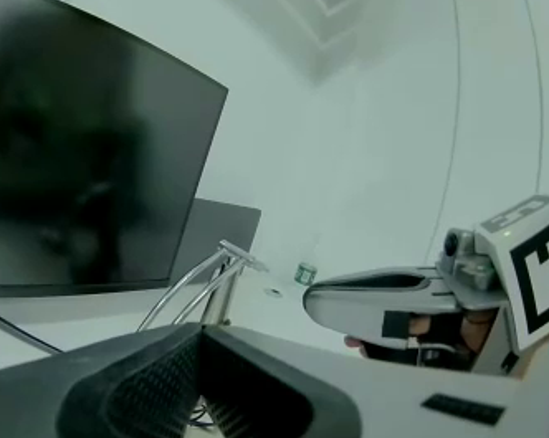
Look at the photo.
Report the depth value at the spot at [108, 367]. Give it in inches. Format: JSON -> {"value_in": 2.2}
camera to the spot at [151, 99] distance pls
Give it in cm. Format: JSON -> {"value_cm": 26.5}
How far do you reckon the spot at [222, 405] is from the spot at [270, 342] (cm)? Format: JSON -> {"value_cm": 3.3}
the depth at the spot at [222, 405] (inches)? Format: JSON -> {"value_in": 3.5}
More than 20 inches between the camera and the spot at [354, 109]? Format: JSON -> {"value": true}
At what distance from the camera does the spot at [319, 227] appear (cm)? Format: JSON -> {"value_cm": 95.9}
